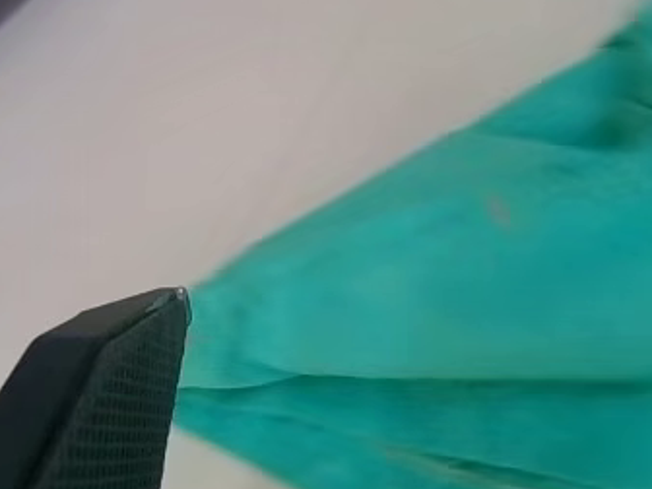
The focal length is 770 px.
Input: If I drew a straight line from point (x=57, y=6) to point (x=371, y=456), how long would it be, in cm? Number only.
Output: 33.2
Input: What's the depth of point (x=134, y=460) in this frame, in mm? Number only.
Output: 84
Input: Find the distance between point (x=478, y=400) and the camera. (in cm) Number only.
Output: 21.7
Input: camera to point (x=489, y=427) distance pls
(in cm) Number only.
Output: 21.2
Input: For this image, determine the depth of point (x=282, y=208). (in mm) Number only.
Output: 308
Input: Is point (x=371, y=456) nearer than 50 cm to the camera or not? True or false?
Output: True.
